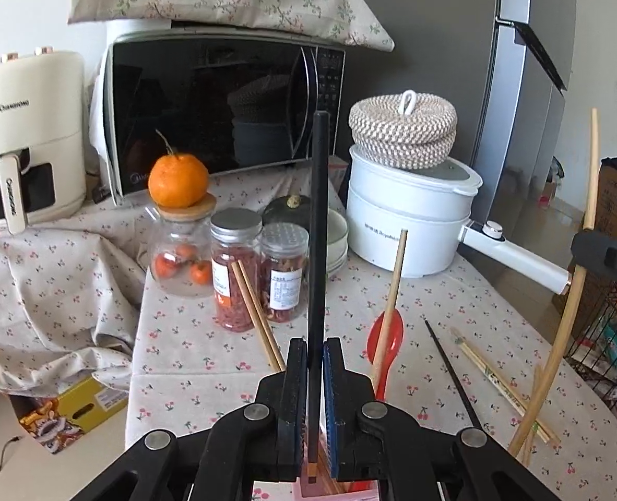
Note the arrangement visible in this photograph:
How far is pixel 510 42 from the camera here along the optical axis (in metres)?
0.449

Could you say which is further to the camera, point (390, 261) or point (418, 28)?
point (418, 28)

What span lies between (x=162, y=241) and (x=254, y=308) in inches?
11.01

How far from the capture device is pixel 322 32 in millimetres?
494

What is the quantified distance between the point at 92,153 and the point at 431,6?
0.799 meters

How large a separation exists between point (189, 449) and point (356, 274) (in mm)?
478

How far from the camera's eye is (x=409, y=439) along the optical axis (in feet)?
0.200

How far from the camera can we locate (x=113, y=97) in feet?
1.164

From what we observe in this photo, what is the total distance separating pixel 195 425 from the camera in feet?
0.903

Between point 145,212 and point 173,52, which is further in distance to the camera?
point 145,212

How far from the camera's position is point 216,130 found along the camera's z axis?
0.503m

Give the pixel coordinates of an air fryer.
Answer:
(25, 140)

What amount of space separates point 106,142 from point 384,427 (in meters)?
0.508

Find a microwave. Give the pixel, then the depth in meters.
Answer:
[221,108], 0.488 meters

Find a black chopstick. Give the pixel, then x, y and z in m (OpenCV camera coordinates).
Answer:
[319,228], at (0.004, -0.008, 0.116)

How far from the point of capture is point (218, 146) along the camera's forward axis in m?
0.521

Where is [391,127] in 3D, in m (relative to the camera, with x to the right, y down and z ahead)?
(0.110, -0.167, 0.400)

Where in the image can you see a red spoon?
[396,337]

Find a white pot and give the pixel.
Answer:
(406, 223)

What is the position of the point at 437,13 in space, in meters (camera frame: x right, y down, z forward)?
(0.288, -0.549, 0.540)

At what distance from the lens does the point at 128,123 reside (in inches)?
15.44

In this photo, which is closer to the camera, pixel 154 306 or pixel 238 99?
pixel 154 306
